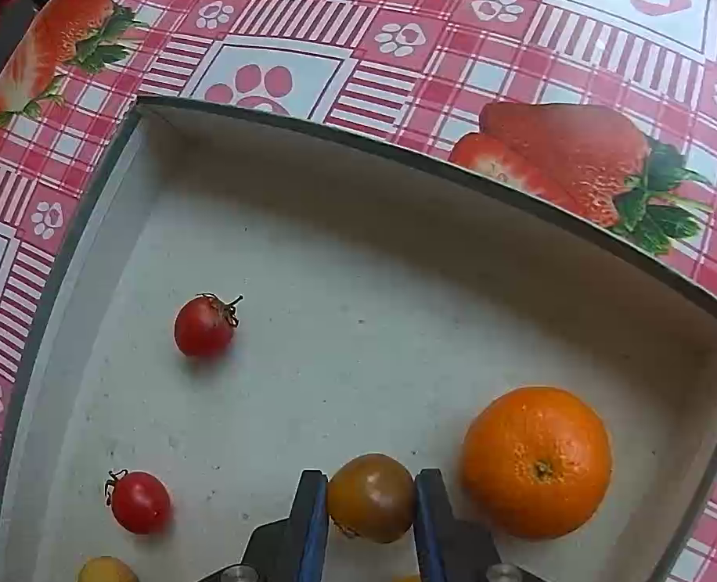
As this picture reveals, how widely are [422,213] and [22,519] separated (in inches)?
8.21

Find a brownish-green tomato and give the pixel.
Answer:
[372,497]

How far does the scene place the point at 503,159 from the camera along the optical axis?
14.9 centimetres

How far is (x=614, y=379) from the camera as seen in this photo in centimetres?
12.3

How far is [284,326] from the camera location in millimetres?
154

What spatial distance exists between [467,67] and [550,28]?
0.04 metres

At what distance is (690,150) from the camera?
131 mm

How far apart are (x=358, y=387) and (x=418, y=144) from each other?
83 mm

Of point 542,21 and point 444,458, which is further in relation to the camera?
point 542,21

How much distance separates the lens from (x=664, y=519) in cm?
9.4

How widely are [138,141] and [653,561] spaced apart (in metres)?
0.21

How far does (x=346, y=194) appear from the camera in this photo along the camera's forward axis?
15.2 cm

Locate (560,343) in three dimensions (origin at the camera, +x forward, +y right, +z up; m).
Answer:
(0.130, 0.058, -0.014)

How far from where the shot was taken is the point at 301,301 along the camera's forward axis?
15.4 centimetres

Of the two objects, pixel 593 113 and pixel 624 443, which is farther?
pixel 593 113

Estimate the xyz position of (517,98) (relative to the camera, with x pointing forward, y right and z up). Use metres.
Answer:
(0.152, 0.054, 0.068)

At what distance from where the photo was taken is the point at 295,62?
7.10 inches

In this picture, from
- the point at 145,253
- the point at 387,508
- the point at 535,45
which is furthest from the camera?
the point at 145,253
